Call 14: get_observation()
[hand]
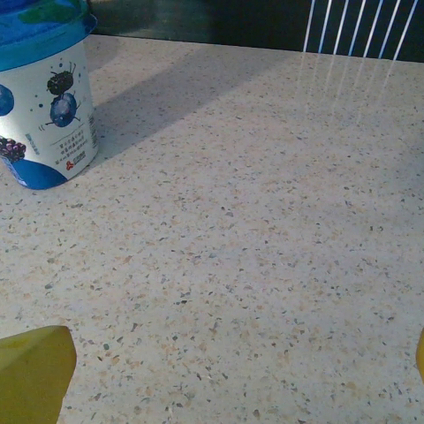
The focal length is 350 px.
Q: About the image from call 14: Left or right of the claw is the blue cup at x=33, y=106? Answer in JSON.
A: {"value": "left"}
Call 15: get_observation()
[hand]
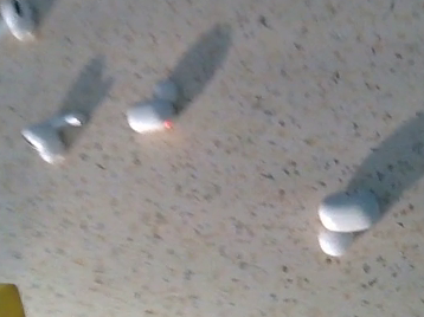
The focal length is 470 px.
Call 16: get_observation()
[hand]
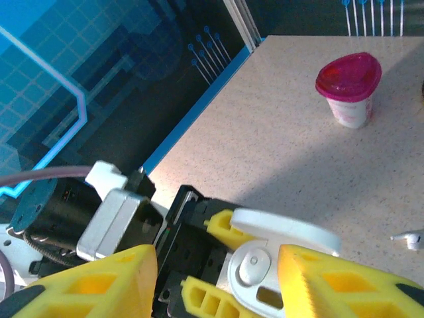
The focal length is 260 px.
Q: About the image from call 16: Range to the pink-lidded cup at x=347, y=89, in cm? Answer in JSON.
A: {"value_cm": 40.5}
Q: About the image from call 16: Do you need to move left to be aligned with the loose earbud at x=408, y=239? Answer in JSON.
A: {"value": false}
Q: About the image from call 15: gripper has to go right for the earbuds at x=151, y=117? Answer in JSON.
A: {"value": false}
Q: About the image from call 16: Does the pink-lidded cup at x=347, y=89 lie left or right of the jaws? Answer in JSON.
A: {"value": "right"}
